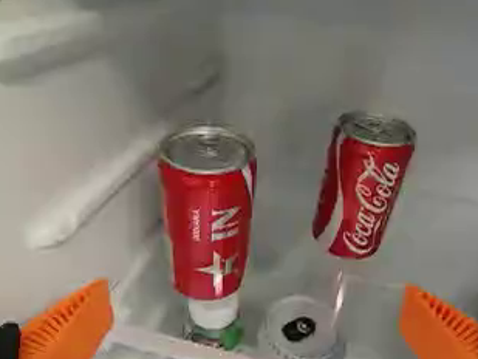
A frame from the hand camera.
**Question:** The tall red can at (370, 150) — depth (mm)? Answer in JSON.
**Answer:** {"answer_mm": 242}

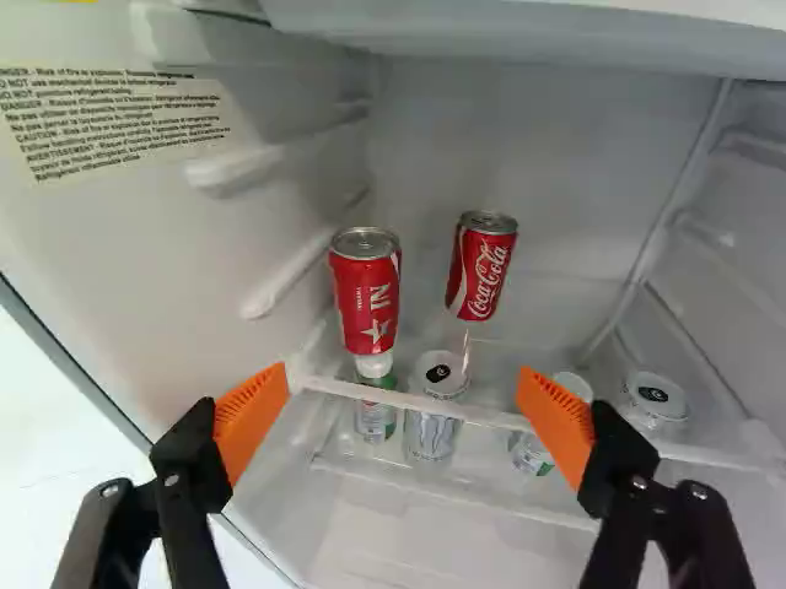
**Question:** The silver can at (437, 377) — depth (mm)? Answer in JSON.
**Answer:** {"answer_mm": 278}

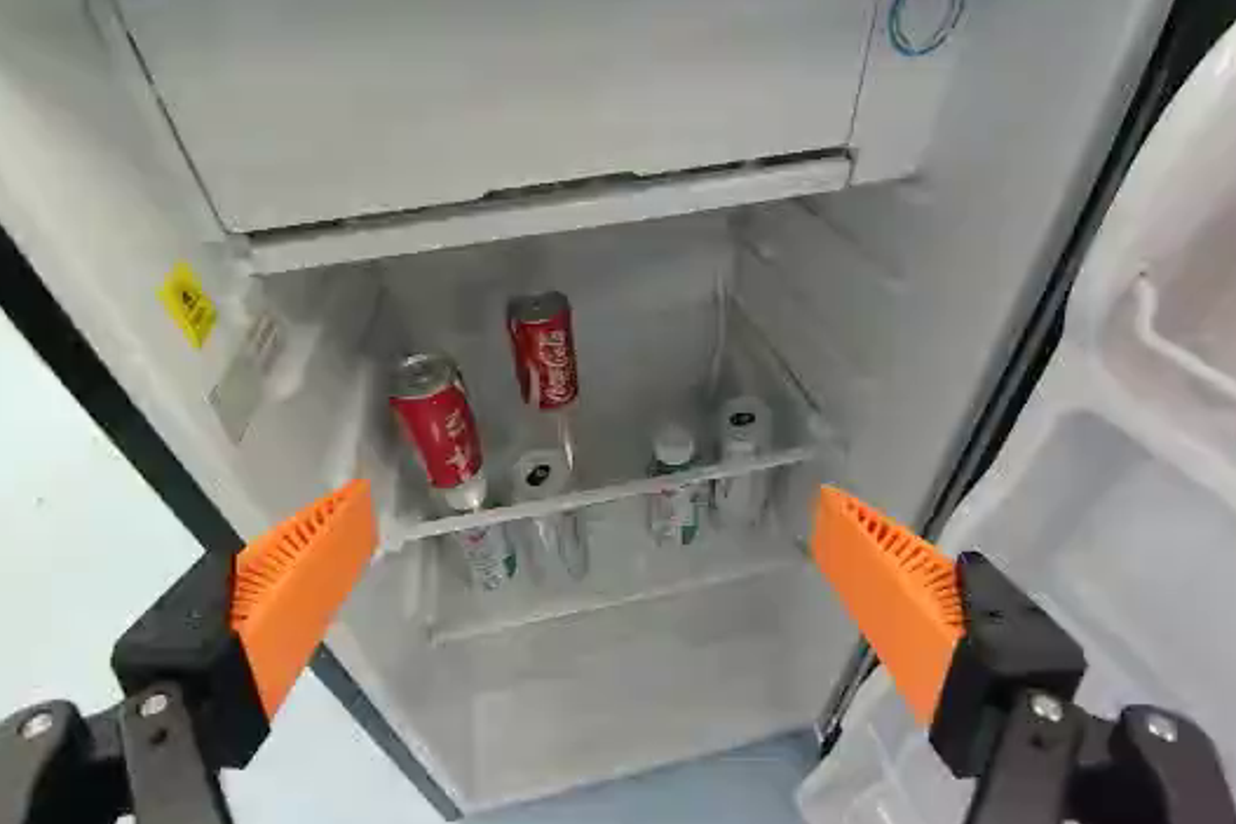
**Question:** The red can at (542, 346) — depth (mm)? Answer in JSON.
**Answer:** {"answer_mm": 494}

